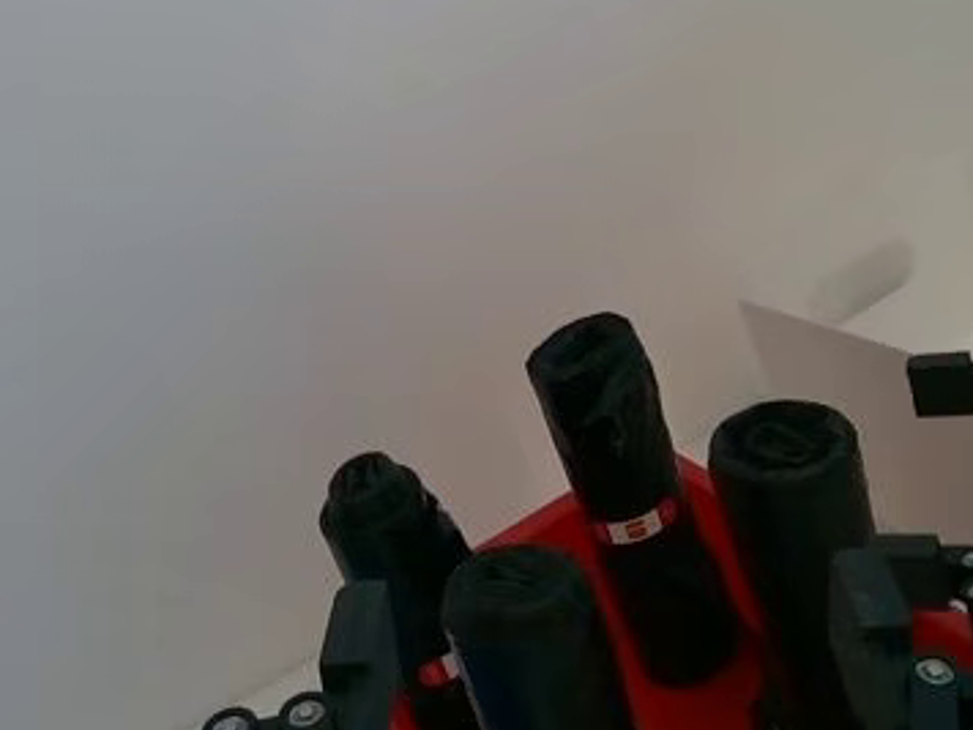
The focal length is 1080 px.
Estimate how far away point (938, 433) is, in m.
0.44
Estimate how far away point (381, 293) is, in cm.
52.7
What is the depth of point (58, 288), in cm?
45.4
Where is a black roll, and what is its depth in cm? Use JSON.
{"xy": [523, 619], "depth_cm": 26.9}
